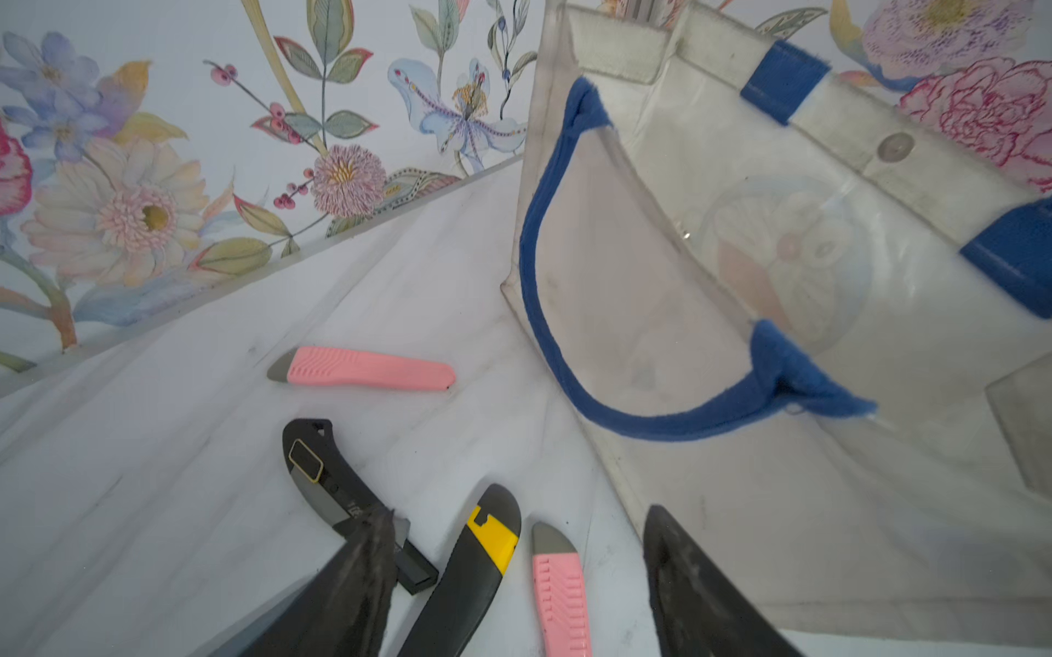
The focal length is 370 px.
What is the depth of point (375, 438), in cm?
30.6
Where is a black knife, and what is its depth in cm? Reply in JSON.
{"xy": [330, 483], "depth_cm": 26.8}
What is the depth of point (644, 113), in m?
0.259
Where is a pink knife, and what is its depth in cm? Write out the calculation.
Location: (558, 592)
Endpoints: (534, 592), (585, 587)
Apparent size = sqrt((585 - 534)**2 + (592 - 587)**2) = 51 px
Real size ~ 3.5 cm
Distance from the camera = focal length * real size / apparent size = 370 * 3.5 / 51 = 25.4 cm
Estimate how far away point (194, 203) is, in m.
0.347
